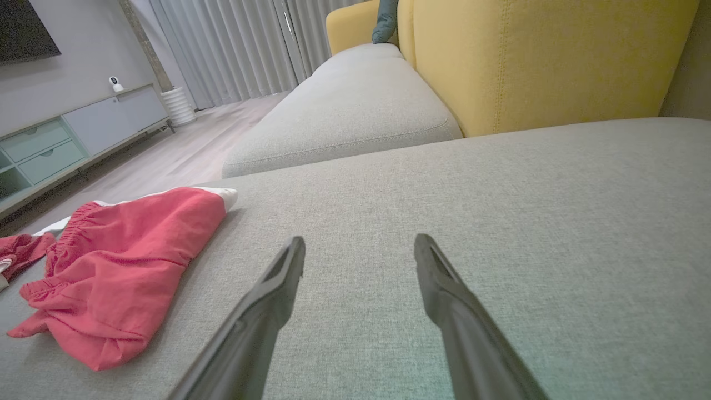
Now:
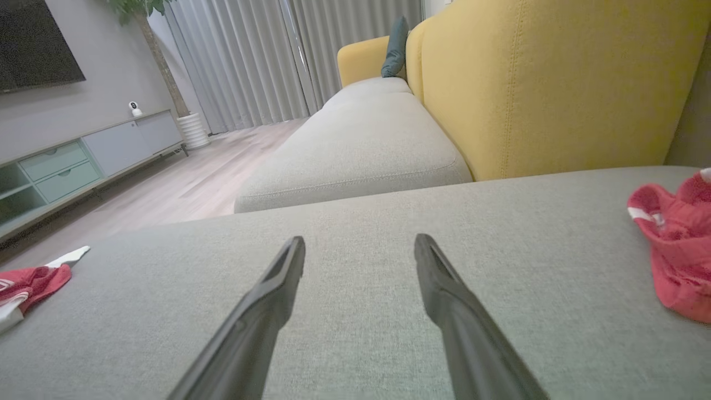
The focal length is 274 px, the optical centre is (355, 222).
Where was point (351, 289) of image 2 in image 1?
[338, 236]
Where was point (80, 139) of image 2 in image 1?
[60, 117]
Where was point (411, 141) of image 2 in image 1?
[402, 103]
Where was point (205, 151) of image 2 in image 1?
[192, 127]
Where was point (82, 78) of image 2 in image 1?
[56, 52]
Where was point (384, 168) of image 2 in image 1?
[374, 129]
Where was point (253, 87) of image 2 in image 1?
[238, 58]
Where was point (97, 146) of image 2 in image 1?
[79, 125]
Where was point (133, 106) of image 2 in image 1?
[114, 82]
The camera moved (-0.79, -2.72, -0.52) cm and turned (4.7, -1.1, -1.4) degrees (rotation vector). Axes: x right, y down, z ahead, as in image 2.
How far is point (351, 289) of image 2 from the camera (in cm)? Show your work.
Match in image 1: (338, 236)
Lens distortion: small
With the camera's turn undone = (338, 236) rotated by (-4.7, 1.1, 1.4) degrees = (343, 258)
Disparity in y = 258 − 289 = -31 px
Pixels from centre = 258 − 222 = 36 px
Depth = (focal length × move down − pixels from centre × move ahead) / disparity = (274 × (-2.72) − 36 × (-0.52)) / (-31) = (-745.28 − (-18.72)) / (-31) = -726.56 / (-31) = 23.4 cm
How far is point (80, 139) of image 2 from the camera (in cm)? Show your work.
Match in image 1: (60, 117)
Lens distortion: too large to triangulate
Estimated depth ≈ 189.2 cm
